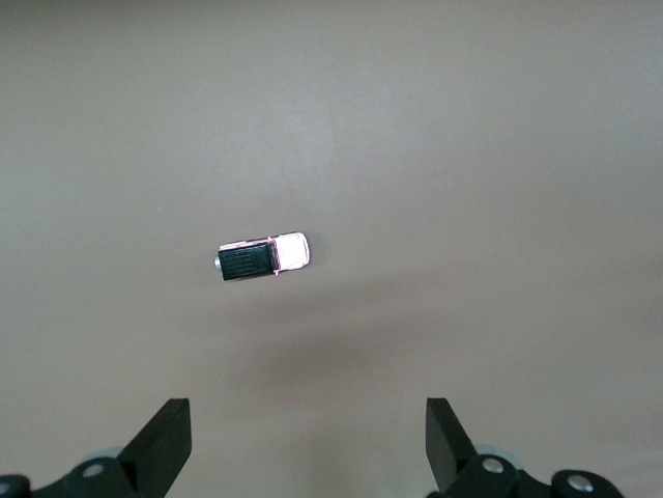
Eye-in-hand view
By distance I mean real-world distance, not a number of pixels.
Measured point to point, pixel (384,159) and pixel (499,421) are 45.6 cm apart.
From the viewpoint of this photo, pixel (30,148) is 56.9 cm away.
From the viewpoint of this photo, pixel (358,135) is 58.0 cm away.
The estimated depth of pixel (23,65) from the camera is 55.4 cm.
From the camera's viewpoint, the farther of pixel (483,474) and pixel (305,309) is pixel (305,309).
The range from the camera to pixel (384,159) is 58.6 cm.
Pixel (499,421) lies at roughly 64.4 cm from the camera.
